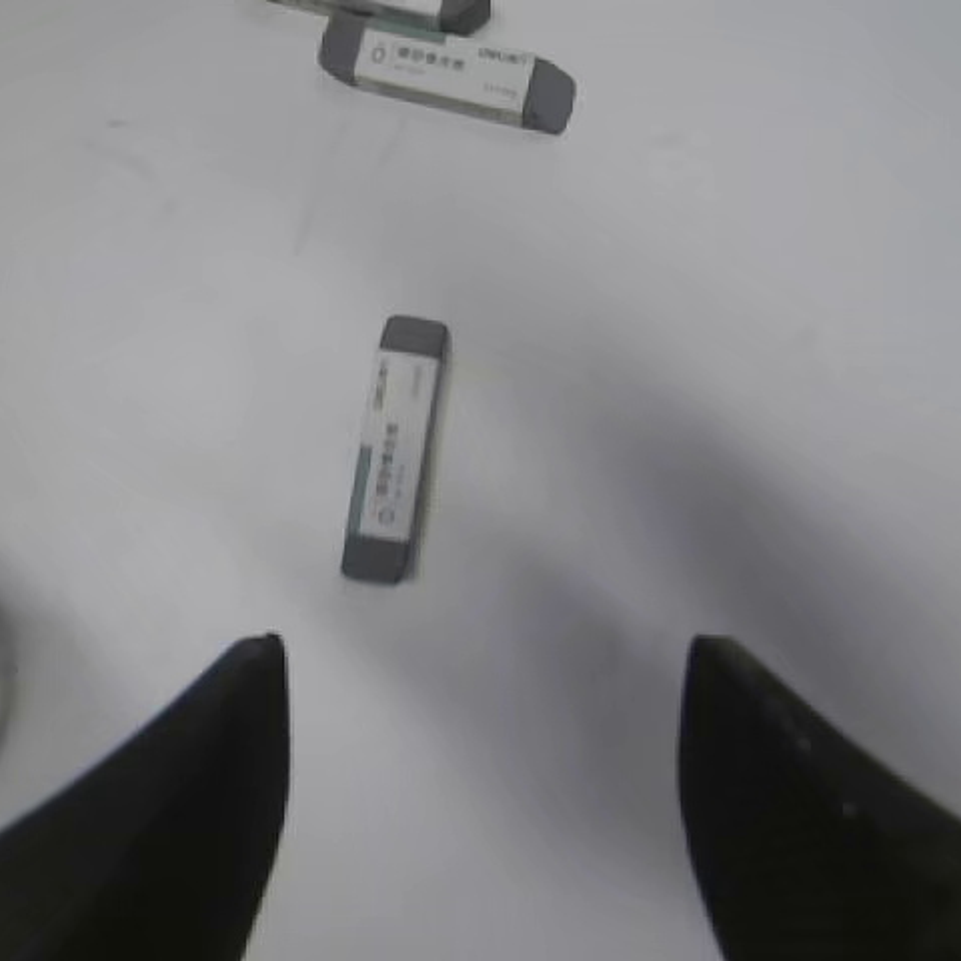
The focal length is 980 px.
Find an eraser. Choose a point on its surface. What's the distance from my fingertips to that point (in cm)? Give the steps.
Where the fingertips would meet: at (481, 736), depth ~ 12.0 cm
Eraser: at (429, 69), depth ~ 23.9 cm
Forward = object depth - fingertip depth = 23.9 - 12.0 = 11.9 cm
Right of the fingertips ~ -1.0 cm
Down from the fingertips ~ -12.6 cm
Total distance = sqrt(forward**2 + right**2 + down**2) = sqrt(11.9**2 + (-1.0)**2 + (-12.6)**2) = 17.4 cm
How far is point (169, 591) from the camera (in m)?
0.240
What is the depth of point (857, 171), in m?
0.240
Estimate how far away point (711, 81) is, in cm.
24.4
